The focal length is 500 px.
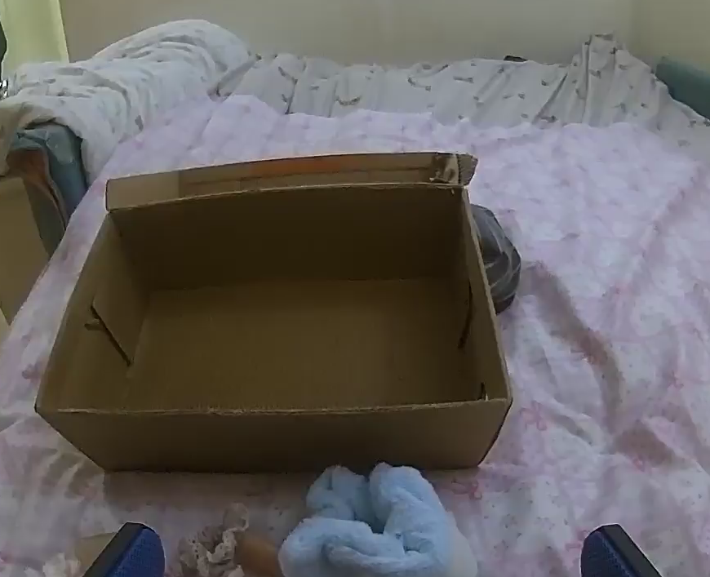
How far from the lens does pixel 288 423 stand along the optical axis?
259mm

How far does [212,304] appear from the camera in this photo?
43.4 cm

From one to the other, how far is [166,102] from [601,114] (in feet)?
3.41

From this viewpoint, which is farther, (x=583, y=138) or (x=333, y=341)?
(x=583, y=138)

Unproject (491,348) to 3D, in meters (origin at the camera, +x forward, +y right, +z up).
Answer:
(0.287, 0.081, -0.034)

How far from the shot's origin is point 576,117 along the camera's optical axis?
1.14m

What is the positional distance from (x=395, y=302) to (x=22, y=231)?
852mm

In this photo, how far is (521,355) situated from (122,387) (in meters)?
0.33

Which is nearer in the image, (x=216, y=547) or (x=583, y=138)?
(x=216, y=547)

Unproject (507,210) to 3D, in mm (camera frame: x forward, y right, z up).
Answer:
(625, 193, 106)

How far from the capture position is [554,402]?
35.7 centimetres

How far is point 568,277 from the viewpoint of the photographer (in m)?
0.47

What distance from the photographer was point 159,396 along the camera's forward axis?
37.2 centimetres

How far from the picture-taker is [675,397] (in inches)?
12.72

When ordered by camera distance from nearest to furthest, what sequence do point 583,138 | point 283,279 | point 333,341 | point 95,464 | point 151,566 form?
point 151,566
point 95,464
point 333,341
point 283,279
point 583,138

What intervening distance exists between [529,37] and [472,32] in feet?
0.69

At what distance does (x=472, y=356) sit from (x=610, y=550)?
0.836ft

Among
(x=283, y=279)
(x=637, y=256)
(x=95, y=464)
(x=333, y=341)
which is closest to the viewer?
(x=95, y=464)

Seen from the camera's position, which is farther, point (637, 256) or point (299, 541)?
point (637, 256)

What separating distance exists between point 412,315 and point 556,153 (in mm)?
598

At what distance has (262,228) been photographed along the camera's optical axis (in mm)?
397

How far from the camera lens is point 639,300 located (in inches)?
16.99

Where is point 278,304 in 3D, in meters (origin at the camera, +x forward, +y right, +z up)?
(0.430, -0.065, -0.013)
